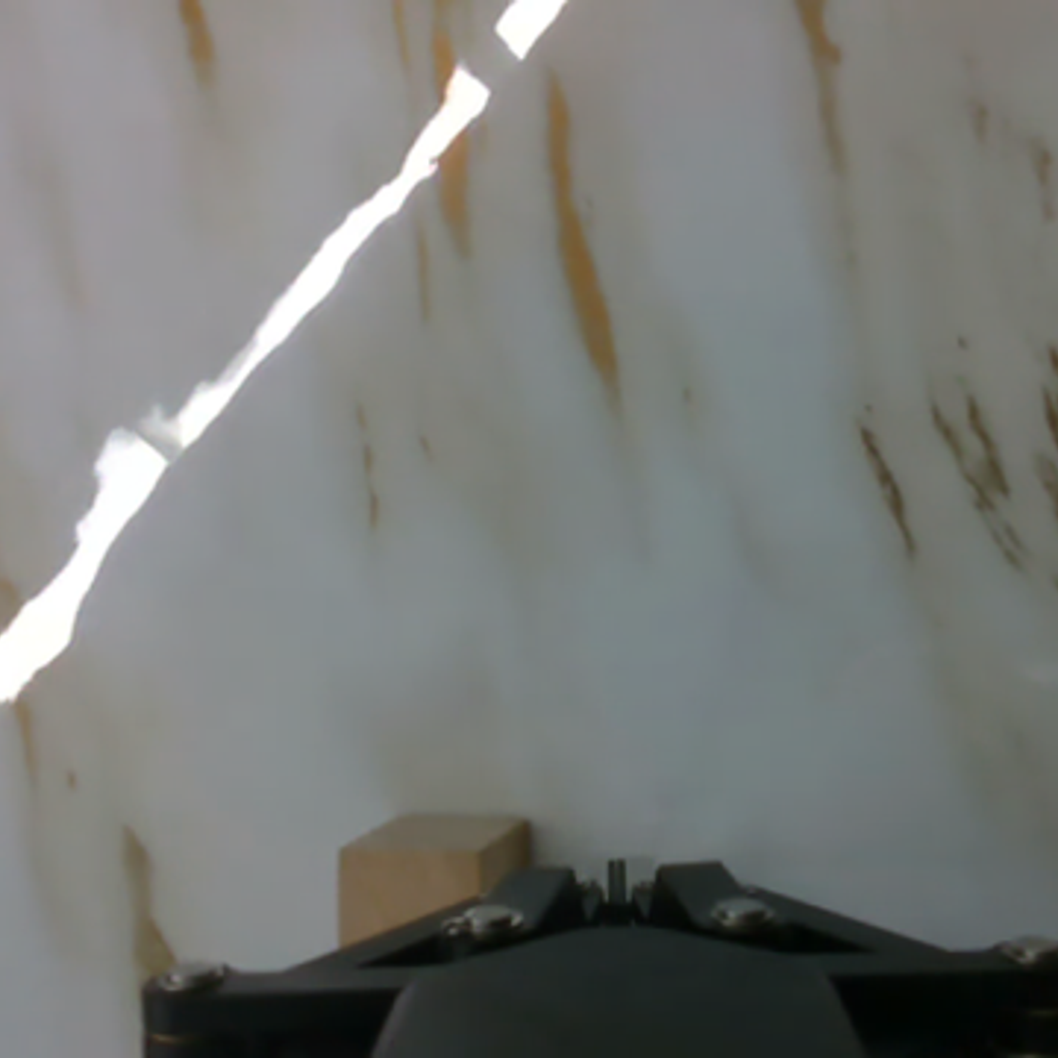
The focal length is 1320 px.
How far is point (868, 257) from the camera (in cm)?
27.5
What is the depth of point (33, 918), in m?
0.313
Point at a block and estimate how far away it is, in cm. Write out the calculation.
Location: (430, 862)
Endpoints: (338, 896), (526, 821)
Size in the image = √((526 - 338)² + (896 - 821)²) = 202 px
Actual size ≈ 4.0 cm
Distance = focal length · actual size / size in the image = 1320 · 4.0 / 202 = 26.1 cm
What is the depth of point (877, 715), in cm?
27.0
